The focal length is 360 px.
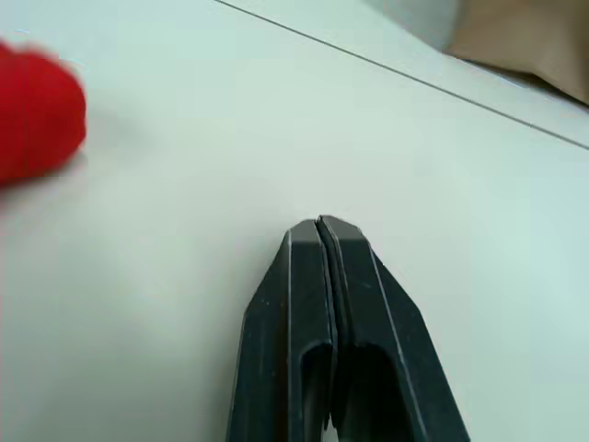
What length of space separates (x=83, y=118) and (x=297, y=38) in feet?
0.43

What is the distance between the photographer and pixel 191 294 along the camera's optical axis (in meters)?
0.09

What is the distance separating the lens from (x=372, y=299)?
2.44 inches

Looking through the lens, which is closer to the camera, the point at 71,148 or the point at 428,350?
the point at 428,350

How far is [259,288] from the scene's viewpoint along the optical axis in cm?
6.8

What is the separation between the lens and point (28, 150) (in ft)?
0.29

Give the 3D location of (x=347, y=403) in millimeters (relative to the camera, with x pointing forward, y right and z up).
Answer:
(61, 9, -31)

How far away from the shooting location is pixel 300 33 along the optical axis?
198mm

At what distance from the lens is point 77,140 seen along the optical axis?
100 millimetres

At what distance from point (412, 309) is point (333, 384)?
19 mm

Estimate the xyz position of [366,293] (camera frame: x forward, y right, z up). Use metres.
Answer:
(0.063, 0.013, -0.013)

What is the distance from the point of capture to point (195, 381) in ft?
0.25

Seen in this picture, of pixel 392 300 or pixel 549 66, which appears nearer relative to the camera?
pixel 392 300

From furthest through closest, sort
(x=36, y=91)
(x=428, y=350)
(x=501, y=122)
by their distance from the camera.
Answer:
1. (x=501, y=122)
2. (x=36, y=91)
3. (x=428, y=350)

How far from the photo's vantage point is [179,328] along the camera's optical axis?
3.25 inches

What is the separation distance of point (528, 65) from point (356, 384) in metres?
0.23

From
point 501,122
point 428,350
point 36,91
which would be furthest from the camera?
point 501,122

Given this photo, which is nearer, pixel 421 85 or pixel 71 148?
pixel 71 148

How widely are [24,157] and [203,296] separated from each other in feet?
0.19

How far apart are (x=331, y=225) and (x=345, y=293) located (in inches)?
0.93

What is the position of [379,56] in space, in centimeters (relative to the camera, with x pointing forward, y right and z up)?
(19.6, 4.7, 8.9)

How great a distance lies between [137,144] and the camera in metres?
0.11
